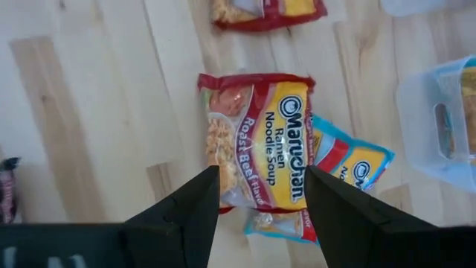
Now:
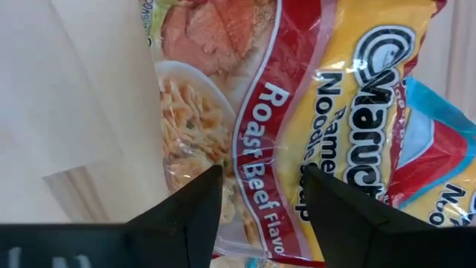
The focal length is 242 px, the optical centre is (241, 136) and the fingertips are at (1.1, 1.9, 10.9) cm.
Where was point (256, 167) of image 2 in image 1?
[245, 157]
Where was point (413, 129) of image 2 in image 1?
[324, 142]
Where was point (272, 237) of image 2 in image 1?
[255, 194]
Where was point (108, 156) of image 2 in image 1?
[177, 158]
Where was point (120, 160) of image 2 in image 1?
[183, 161]
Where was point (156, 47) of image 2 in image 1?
[207, 107]
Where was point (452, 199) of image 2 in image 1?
[344, 173]
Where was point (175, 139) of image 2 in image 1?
[212, 143]
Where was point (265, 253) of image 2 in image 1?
[253, 204]
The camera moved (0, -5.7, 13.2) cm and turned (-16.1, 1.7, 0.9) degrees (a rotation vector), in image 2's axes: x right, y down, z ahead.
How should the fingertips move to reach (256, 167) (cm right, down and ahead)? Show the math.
In image 1: (245, 157)
Lens distortion: small
Without the rotation = (245, 157) rotated by (16.1, -1.7, -0.9) degrees = (238, 88)
Parallax in y = 88 − 167 = -79 px
Pixels from centre = 88 − 136 = -48 px
Depth = (focal length × move down − pixels from centre × move ahead) ÷ parallax = (242 × (-5.7) − (-48) × 13.2) ÷ (-79) = (-1379.4 − (-633.6)) ÷ (-79) = -745.8 ÷ (-79) = 9.4 cm
Right of the camera = (x − centre x) × depth ÷ focal length = (256 − 241) × 9.4 ÷ 242 = 0.6 cm
Down from the camera = (y − centre y) × depth ÷ focal length = (167 − 136) × 9.4 ÷ 242 = 1.2 cm
From the fingertips = (right, down, depth) − fingertips = (0.6, 1.2, 9.4) − (1.1, 1.9, 10.9) = (-0.5, -0.7, -1.5) cm
Is that point where the fingertips would close? maybe
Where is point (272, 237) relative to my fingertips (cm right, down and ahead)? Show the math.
In image 1: (255, 194)
Lens distortion: small
Without the rotation = (255, 194) rotated by (16.1, -1.7, -0.9) degrees = (248, 125)
Parallax in y = 125 − 237 = -112 px
Pixels from centre = 125 − 136 = -11 px
Depth = (focal length × move down − pixels from centre × move ahead) ÷ parallax = (242 × (-5.7) − (-11) × 13.2) ÷ (-112) = (-1379.4 − (-145.2)) ÷ (-112) = -1234.2 ÷ (-112) = 11.0 cm
Right of the camera = (x − centre x) × depth ÷ focal length = (272 − 241) × 11.0 ÷ 242 = 1.4 cm
Down from the camera = (y − centre y) × depth ÷ focal length = (237 − 136) × 11.0 ÷ 242 = 4.6 cm
From the fingertips = (right, down, depth) − fingertips = (1.4, 4.6, 11.0) − (1.1, 1.9, 10.9) = (0.3, 2.7, 0.1) cm
Is that point where the fingertips would close? no
